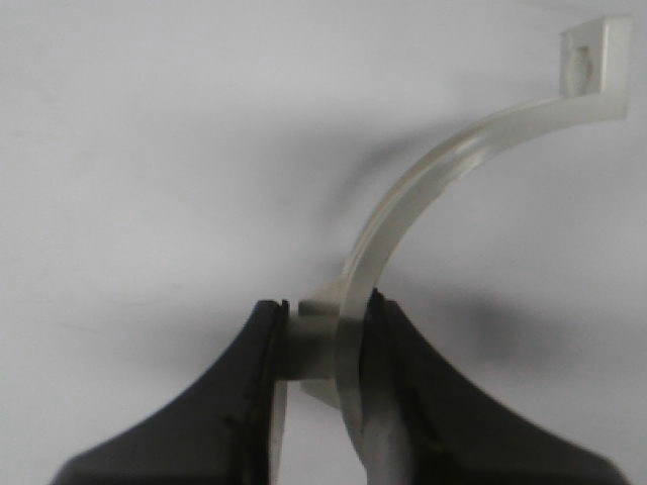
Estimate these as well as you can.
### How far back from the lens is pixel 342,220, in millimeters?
Approximately 184 mm.

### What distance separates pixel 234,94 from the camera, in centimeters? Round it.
That's 18 cm.

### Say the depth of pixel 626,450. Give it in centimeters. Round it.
It's about 19 cm away.

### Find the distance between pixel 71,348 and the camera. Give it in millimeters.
The camera is 188 mm from pixel 71,348.

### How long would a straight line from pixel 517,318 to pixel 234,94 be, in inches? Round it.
About 5 in apart.

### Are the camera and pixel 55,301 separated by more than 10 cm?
yep

